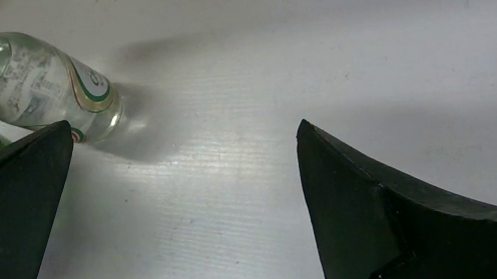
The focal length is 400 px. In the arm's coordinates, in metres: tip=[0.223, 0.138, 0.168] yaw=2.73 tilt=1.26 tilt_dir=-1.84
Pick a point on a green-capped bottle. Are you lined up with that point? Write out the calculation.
Green-capped bottle: pixel (18, 78)
Going straight down, the gripper lands at: (278, 180)
Gap right in the picture: about -0.140 m
Gap up in the picture: about 0.058 m
Picture right, in the arm's axes = (cos(yaw), sin(yaw)) = (cos(2.73), sin(2.73)) = (-0.916, 0.400)
Picture up, in the arm's axes = (-sin(yaw), cos(yaw)) = (-0.400, -0.916)
Move = gap right * picture right + gap up * picture up = -0.140 * (-0.916, 0.400) + 0.058 * (-0.400, -0.916) = (0.105, -0.109) m
Goal = tip + move = (0.223, 0.138) + (0.105, -0.109) = (0.328, 0.029) m
Distance to move = sqrt(0.105^2 + (-0.109)^2) = 0.151 m
Lined up (within 0.02 m)? 0.151 >= 0.02, so no
